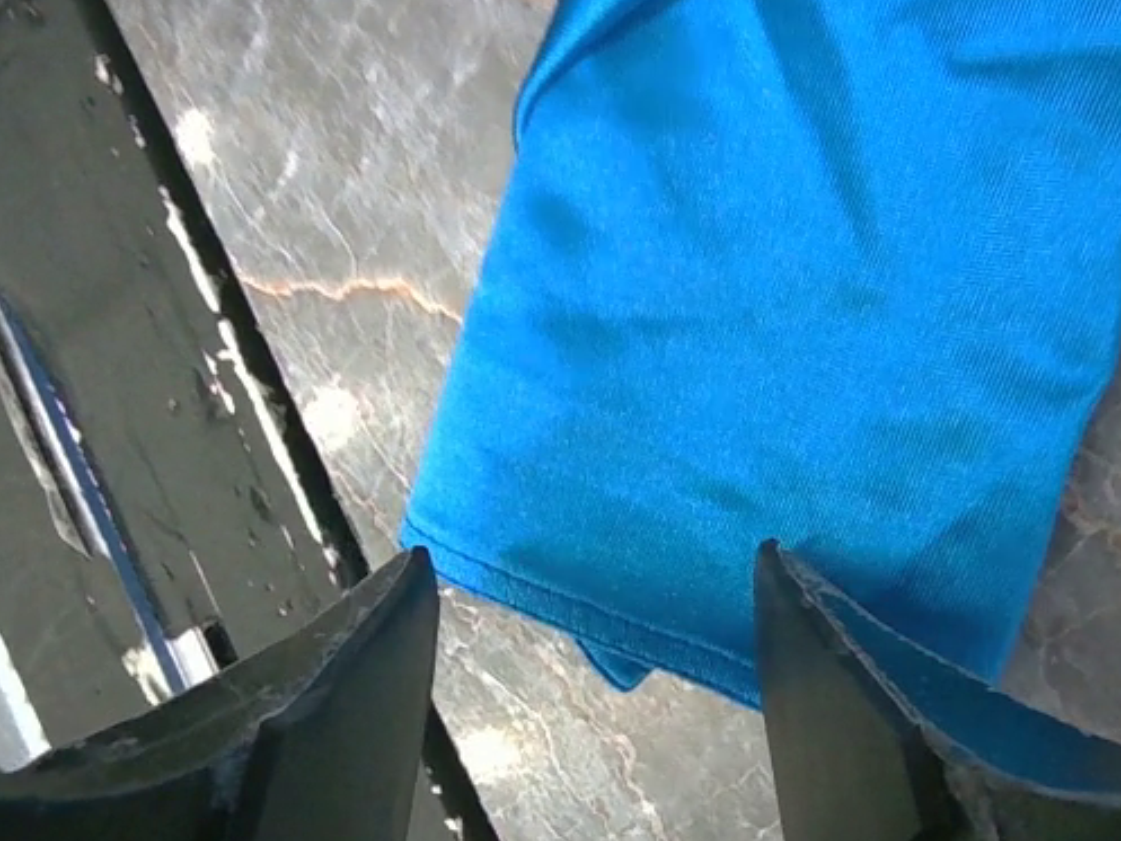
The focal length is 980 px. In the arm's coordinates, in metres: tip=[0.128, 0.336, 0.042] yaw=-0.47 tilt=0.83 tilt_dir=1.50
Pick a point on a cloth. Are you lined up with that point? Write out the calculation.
Cloth: pixel (851, 107)
Going straight down, the gripper lands at: (634, 547)
Offset right in the picture ≈ 0.033 m
Offset up in the picture ≈ 0.070 m
Picture right, in the arm's axes = (cos(yaw), sin(yaw)) = (cos(-0.47), sin(-0.47)) = (0.892, -0.453)
Picture up, in the arm's axes = (-sin(yaw), cos(yaw)) = (0.453, 0.892)
Move = offset right × picture right + offset up × picture up = 0.033 × (0.892, -0.453) + 0.070 × (0.453, 0.892) = (0.061, 0.047) m
Goal = tip + move = (0.128, 0.336) + (0.061, 0.047) = (0.189, 0.383) m
Length of the move = √(0.061² + 0.047²) = 0.077 m
Lined up (within 0.02 m)? 0.077 ≥ 0.02, so no
